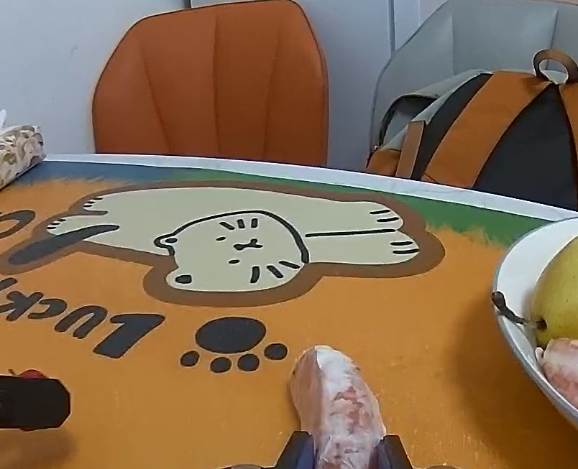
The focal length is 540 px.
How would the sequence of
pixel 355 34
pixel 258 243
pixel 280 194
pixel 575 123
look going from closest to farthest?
1. pixel 258 243
2. pixel 280 194
3. pixel 575 123
4. pixel 355 34

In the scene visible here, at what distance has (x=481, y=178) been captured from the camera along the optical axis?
59.9 centimetres

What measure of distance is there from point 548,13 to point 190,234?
0.661 m

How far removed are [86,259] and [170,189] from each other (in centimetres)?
13.1

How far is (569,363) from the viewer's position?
0.576 ft

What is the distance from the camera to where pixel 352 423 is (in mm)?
132

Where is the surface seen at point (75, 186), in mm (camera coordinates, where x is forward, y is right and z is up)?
(540, -226, 56)

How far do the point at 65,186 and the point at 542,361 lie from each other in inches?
20.00

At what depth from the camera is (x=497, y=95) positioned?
0.652 meters

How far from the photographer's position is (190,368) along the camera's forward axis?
25.7cm

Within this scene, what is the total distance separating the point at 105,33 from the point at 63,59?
4.61 inches

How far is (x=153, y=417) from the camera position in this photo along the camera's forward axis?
22.7 centimetres

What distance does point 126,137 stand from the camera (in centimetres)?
104.1

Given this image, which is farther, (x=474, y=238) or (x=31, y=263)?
(x=31, y=263)

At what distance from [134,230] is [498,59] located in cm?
59.2

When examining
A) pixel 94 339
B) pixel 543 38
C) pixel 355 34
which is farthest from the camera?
pixel 355 34

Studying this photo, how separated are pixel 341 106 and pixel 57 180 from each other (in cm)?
65.6

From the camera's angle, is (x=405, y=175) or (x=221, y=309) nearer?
(x=221, y=309)

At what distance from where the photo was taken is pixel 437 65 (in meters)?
0.762

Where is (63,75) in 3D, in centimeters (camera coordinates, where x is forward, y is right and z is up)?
(95.5, -44.0, 32.2)

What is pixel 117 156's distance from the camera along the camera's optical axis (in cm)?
62.0

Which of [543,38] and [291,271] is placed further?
[543,38]

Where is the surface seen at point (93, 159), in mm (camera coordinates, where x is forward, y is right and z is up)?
(628, -240, 97)
